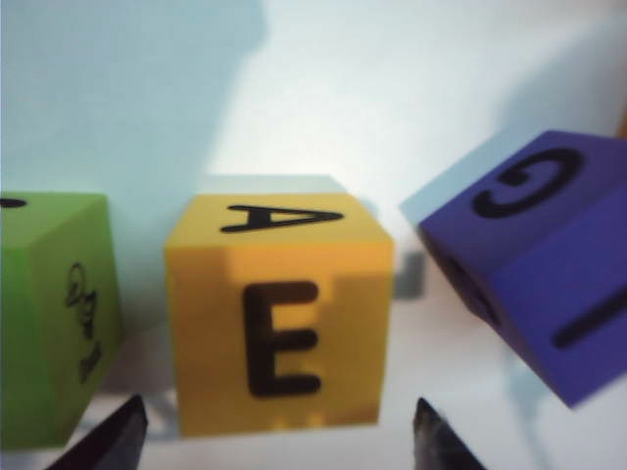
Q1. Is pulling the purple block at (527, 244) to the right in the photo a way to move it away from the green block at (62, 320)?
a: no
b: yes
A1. b

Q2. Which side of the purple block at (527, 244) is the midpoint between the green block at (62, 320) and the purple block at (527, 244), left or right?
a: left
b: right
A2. a

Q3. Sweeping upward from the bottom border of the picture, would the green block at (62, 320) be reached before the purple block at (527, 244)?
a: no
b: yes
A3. b

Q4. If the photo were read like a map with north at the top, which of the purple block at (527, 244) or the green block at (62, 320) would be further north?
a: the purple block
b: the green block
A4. a

